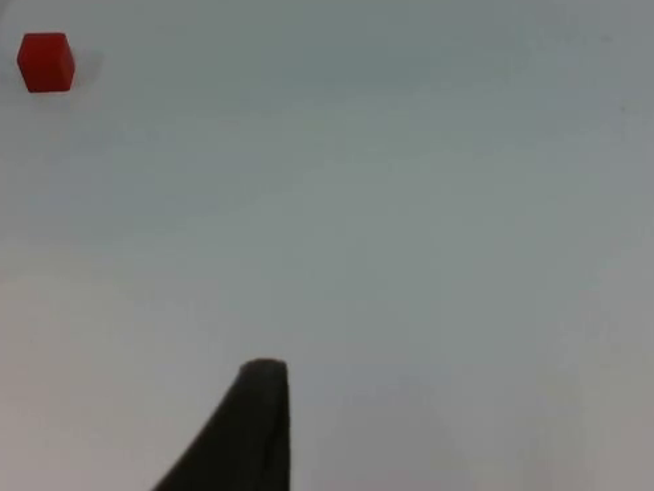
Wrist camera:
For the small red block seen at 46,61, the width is 4 centimetres.
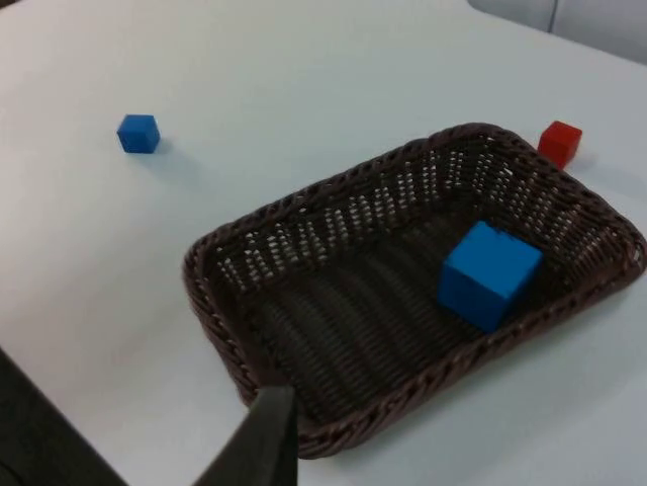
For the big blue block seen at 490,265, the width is 5 centimetres.
